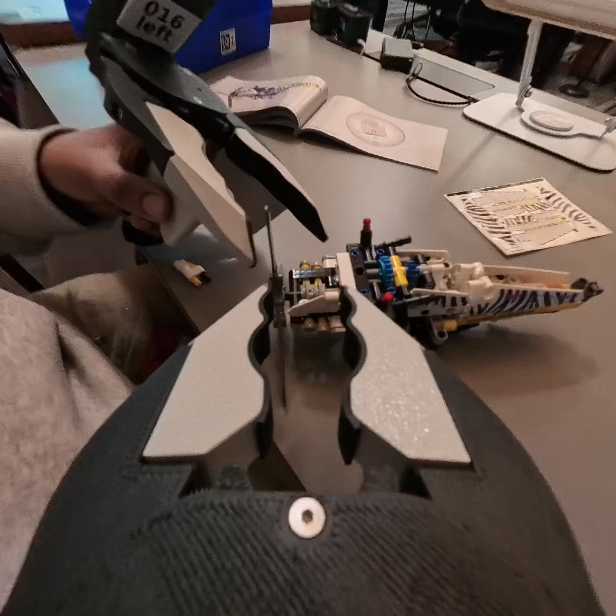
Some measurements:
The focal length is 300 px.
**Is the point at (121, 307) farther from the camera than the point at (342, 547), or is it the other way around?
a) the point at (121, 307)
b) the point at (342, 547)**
a)

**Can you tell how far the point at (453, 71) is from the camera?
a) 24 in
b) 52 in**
a)

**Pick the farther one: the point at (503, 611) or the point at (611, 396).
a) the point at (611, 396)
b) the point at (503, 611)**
a)

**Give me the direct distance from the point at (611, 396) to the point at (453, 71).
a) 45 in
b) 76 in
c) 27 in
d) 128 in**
c)

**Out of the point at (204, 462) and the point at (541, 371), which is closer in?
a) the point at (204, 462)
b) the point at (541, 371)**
a)

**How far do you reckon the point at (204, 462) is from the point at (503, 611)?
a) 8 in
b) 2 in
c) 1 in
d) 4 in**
b)

